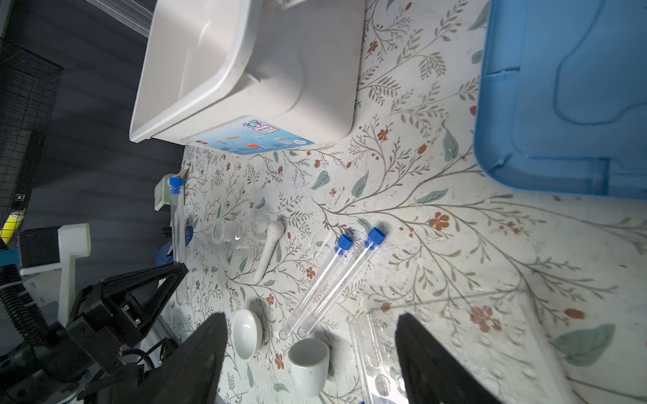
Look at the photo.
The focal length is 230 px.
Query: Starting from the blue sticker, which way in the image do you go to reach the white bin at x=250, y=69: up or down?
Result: up
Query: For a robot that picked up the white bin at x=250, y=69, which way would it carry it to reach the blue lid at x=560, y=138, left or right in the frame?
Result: right
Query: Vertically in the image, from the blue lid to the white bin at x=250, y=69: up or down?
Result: up
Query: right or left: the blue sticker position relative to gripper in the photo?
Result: left
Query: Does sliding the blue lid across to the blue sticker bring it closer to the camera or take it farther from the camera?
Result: farther
